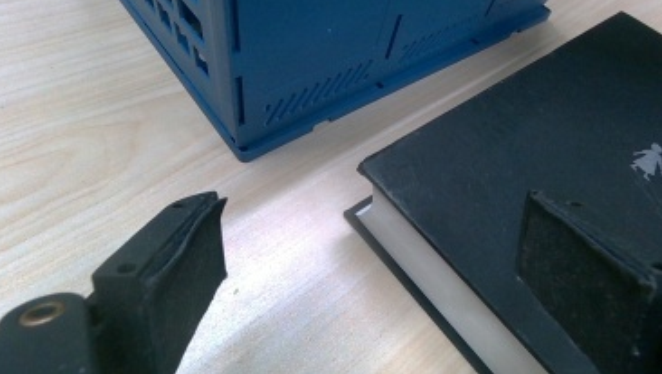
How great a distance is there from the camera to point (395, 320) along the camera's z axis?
0.150 metres

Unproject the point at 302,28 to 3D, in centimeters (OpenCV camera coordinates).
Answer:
(-1.0, -5.8, 14.3)

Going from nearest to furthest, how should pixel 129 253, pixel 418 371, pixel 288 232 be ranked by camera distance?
pixel 129 253, pixel 418 371, pixel 288 232

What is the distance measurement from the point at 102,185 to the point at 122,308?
119 mm

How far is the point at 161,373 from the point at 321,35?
0.128 metres

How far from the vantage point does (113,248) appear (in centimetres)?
14.9

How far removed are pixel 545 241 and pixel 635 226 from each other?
0.085 metres

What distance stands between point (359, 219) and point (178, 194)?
7.7cm

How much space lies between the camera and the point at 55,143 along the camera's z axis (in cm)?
16.9

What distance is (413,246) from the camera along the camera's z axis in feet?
0.454

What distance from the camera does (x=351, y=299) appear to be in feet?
0.500

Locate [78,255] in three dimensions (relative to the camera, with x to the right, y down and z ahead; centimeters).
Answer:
(-9.4, 2.6, 14.6)

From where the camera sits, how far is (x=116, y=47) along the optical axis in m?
0.204

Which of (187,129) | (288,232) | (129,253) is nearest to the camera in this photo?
(129,253)

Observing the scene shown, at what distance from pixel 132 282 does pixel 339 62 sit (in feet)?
0.448

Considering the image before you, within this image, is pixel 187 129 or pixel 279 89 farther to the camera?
pixel 187 129

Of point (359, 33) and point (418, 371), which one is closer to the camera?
point (418, 371)

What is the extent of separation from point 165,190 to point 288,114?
0.062m

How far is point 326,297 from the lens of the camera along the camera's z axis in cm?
15.1

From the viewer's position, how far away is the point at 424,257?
13.6cm

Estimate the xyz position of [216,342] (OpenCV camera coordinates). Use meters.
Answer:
(-0.040, 0.055, 0.137)

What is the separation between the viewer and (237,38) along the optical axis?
0.127 metres

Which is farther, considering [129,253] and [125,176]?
[125,176]
